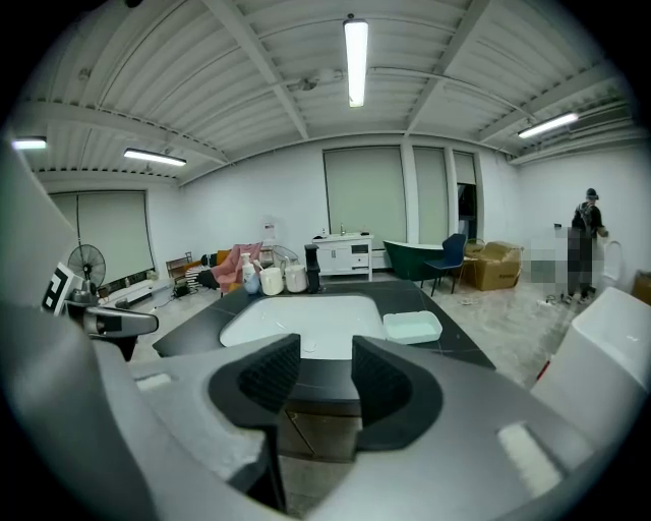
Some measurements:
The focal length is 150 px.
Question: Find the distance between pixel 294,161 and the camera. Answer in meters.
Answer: The distance from the camera to pixel 294,161 is 2.772 meters.

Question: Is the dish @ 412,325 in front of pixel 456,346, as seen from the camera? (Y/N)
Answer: N

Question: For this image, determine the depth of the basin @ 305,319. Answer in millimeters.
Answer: The depth of the basin @ 305,319 is 455 millimeters.

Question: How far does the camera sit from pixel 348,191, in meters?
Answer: Seen from the camera, pixel 348,191 lies at a depth of 2.909 meters.

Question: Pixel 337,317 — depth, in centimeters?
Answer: Seen from the camera, pixel 337,317 lies at a depth of 44.2 centimeters.

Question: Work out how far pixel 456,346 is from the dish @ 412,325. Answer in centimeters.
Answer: The actual distance between pixel 456,346 and the dish @ 412,325 is close to 10.8 centimeters.

